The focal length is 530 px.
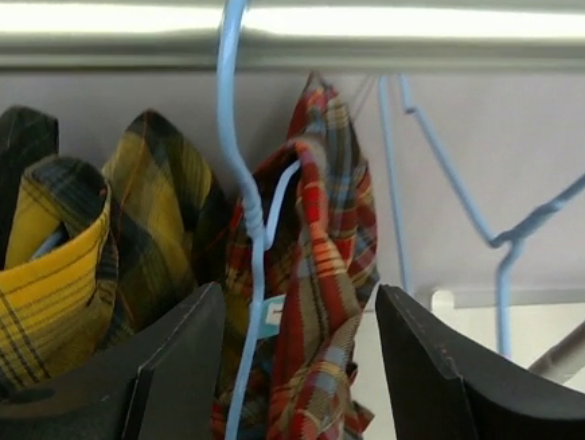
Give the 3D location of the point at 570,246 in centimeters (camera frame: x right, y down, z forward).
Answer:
(34.1, 3.3, 62.8)

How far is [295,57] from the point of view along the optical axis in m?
0.124

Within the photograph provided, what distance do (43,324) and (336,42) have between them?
0.120 meters

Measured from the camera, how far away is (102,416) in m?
0.064

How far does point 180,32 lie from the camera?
0.118m

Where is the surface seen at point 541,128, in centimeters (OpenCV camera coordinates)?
(22.1, -8.1, 45.9)

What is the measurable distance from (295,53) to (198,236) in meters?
0.298

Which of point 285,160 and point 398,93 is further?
point 398,93

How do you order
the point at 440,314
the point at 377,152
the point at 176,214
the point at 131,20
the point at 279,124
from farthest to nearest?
1. the point at 440,314
2. the point at 377,152
3. the point at 279,124
4. the point at 176,214
5. the point at 131,20

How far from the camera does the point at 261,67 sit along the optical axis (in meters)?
0.126

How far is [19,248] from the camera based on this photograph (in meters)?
0.212

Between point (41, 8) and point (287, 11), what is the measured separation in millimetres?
53

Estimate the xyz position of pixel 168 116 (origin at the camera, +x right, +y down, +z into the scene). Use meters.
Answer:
(-0.097, -0.081, 0.416)

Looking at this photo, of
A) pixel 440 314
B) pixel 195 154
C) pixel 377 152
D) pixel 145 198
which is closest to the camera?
pixel 145 198

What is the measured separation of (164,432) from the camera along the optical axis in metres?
0.089

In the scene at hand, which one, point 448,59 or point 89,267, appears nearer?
point 448,59

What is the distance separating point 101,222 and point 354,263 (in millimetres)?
424

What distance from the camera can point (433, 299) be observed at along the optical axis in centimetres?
65.8

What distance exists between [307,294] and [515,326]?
526 mm

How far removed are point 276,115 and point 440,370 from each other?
1.156 feet

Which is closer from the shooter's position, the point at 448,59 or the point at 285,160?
the point at 448,59

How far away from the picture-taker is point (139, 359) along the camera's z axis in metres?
0.092

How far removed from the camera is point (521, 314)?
26.95 inches
